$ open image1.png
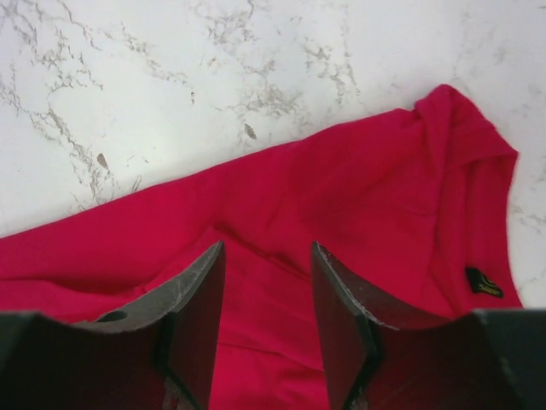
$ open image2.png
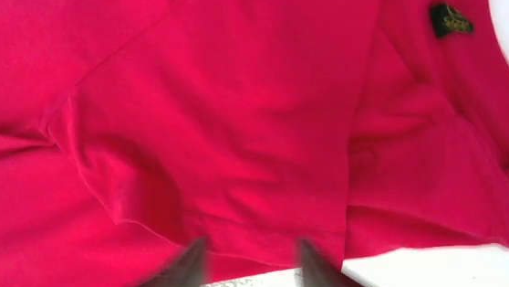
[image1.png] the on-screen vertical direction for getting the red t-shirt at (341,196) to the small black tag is down
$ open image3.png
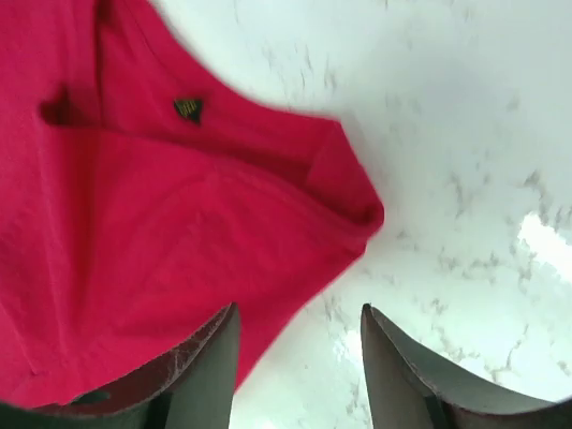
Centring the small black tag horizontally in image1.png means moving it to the left.
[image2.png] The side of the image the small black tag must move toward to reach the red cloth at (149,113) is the left.
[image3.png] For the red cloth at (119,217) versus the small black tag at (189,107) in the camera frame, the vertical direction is down.
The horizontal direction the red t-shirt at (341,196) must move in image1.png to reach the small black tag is right.
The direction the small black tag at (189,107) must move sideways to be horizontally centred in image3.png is right.
